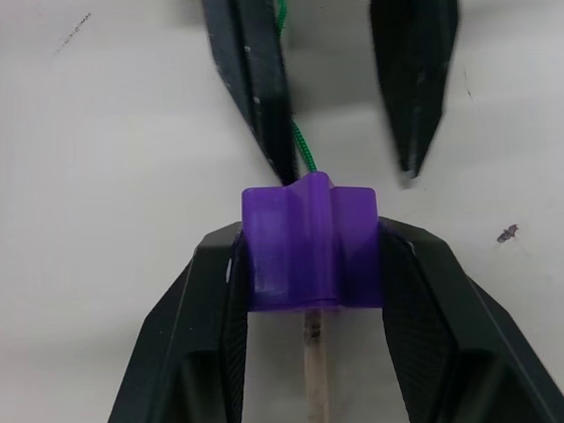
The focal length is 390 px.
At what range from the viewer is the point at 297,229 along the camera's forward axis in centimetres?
8.7

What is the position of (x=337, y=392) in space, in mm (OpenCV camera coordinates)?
(13, 43, 94)

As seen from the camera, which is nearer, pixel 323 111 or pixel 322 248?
pixel 322 248

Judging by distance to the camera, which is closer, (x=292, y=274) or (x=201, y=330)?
(x=201, y=330)

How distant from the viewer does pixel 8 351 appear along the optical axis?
0.334 feet

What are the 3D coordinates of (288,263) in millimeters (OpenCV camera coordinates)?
(1, 11, 86)

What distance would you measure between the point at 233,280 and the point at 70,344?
0.06 metres

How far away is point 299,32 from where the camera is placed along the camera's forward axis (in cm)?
13.3

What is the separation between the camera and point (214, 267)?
73 millimetres

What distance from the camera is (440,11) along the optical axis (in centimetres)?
9.4

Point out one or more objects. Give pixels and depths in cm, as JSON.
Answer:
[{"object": "purple block", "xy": [312, 249], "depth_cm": 8.2}]

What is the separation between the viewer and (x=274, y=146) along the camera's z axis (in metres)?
0.10

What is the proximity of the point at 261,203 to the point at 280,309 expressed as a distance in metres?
0.02

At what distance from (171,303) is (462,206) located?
0.289 feet

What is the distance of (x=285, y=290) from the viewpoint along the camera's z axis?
8.4 cm

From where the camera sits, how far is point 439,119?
0.10m

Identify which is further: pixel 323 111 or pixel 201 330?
pixel 323 111
